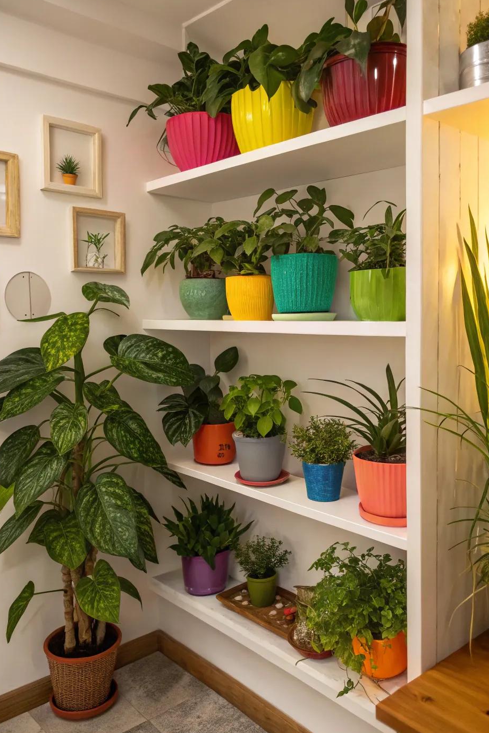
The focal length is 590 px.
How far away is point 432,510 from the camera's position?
127 cm

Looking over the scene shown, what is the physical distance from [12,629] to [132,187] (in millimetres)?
1469

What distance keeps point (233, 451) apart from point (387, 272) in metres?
0.94

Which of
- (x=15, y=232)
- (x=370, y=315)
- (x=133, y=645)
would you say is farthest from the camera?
(x=133, y=645)

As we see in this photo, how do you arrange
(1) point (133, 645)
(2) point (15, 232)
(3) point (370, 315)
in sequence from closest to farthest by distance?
(3) point (370, 315), (2) point (15, 232), (1) point (133, 645)

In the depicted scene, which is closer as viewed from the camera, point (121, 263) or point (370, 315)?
point (370, 315)

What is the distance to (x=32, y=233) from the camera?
6.10 ft

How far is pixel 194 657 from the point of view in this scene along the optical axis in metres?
2.13

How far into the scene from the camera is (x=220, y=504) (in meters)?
2.18

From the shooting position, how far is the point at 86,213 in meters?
1.94

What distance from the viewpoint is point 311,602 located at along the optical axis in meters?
1.52

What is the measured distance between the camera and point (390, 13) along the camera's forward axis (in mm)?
1567

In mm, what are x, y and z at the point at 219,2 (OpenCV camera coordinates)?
(-79, -1140, 1846)

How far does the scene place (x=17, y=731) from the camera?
1.82 meters

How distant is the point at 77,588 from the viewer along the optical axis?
5.59 feet

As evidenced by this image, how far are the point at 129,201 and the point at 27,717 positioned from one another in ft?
5.68

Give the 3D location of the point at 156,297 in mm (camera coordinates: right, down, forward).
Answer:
(-323, -253, 2157)

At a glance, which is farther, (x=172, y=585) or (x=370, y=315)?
(x=172, y=585)

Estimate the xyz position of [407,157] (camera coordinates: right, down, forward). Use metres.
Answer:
(0.33, -0.43, 1.20)

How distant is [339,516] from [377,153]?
0.90 metres

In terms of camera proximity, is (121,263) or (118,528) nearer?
(118,528)

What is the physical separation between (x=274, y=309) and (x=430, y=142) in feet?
2.29

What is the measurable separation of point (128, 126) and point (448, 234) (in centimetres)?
127
